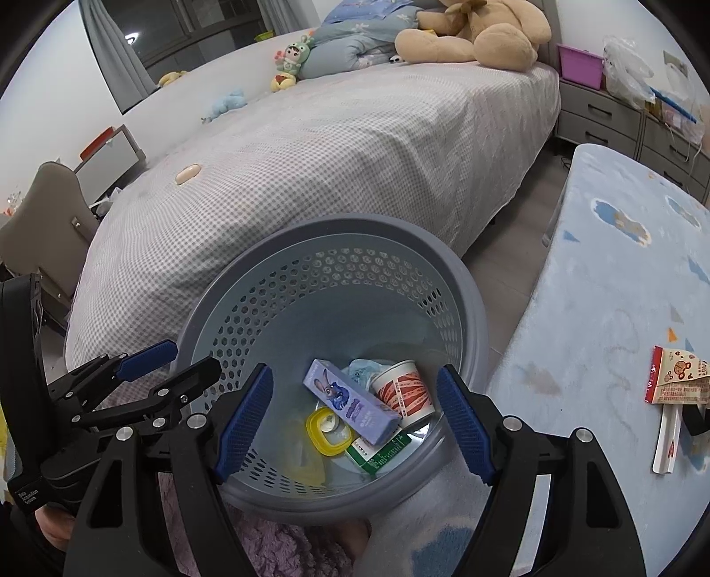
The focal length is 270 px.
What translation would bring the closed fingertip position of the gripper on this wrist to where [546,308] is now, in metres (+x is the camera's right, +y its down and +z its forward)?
(0.138, -0.028, 0.034)

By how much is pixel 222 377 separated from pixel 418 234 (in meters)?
0.239

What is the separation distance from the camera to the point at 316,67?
106.0 cm

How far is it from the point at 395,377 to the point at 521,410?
0.222 metres

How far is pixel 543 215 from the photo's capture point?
77.0 cm

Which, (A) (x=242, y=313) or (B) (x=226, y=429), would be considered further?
(A) (x=242, y=313)

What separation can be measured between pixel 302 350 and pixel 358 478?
7.89 inches

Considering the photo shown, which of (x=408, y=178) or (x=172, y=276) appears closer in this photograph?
(x=172, y=276)

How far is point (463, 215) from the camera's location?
1.720ft

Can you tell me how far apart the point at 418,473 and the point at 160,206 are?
18.48 inches

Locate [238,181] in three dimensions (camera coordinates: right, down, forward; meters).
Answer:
(-0.138, -0.136, 0.278)

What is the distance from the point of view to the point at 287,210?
27.8 centimetres

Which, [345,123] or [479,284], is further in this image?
[479,284]

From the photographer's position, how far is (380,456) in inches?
12.67

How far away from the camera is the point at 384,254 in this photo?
0.858ft

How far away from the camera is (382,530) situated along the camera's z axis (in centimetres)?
11.0

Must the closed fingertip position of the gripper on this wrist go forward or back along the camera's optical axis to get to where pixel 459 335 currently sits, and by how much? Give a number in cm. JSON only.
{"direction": "forward", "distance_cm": 5.0}

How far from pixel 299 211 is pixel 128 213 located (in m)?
0.451

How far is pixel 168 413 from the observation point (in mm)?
101

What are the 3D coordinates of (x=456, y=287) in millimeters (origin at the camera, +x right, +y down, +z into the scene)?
(67, -6, 173)

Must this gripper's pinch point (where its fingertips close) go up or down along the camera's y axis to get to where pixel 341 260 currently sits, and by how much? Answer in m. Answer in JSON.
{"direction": "up", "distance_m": 0.077}

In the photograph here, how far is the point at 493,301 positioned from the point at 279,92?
1285mm

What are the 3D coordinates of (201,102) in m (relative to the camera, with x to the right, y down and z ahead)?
(-0.887, -1.119, 1.075)

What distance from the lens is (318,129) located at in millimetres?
314

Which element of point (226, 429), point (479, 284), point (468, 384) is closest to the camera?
point (226, 429)

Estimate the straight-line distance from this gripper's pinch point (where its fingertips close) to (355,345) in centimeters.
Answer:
27.7

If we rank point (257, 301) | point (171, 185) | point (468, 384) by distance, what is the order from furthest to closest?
point (171, 185), point (257, 301), point (468, 384)
